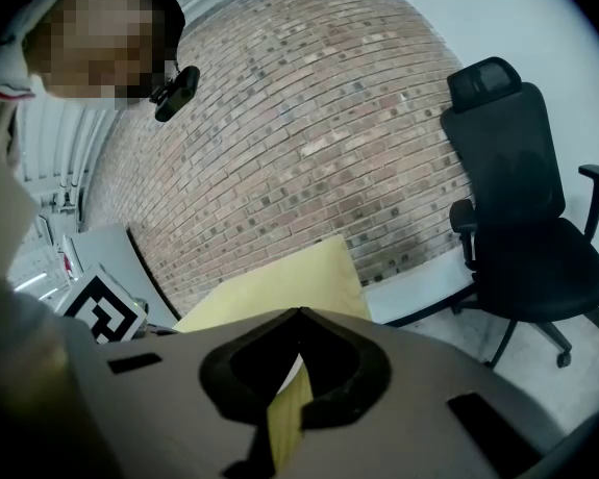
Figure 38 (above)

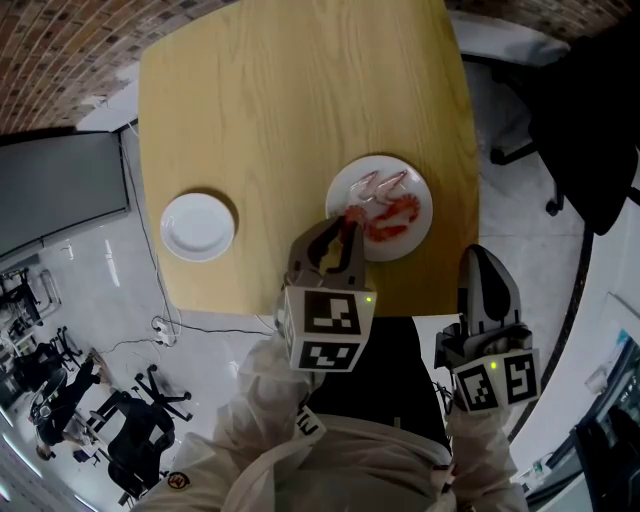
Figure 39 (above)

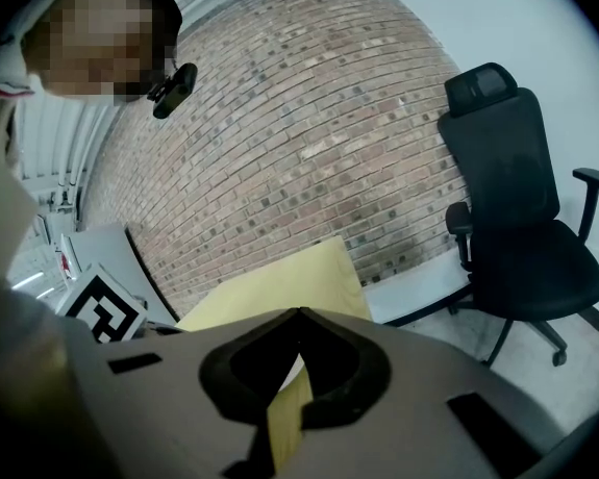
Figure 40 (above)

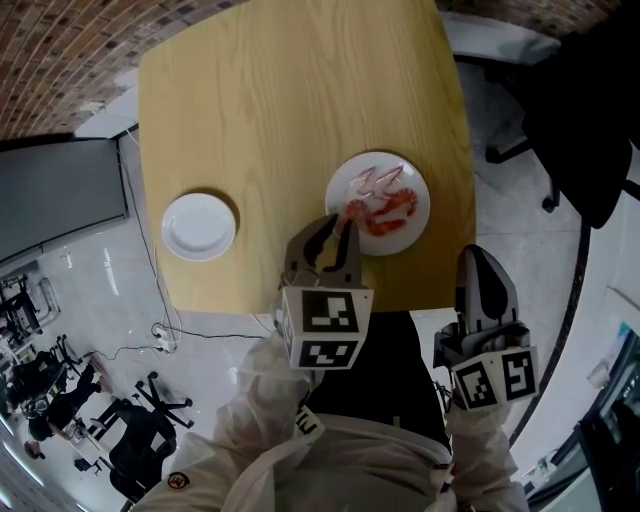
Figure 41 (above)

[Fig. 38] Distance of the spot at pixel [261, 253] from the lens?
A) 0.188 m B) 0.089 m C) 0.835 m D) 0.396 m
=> C
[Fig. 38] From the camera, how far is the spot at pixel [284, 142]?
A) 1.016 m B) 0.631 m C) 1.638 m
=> B
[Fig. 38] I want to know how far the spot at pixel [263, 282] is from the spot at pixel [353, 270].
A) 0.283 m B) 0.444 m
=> A
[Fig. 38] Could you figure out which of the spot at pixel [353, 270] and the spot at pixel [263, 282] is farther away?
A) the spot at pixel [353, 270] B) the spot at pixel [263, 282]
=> B
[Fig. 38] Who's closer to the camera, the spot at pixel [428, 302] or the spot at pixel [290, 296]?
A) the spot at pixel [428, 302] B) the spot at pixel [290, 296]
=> B
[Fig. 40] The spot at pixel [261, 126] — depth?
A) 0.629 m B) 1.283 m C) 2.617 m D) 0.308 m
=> A
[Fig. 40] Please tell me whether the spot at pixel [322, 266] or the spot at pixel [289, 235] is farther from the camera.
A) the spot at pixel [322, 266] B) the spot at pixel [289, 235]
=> B
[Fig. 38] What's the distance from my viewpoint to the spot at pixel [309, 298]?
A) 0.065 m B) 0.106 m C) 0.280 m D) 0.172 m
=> C
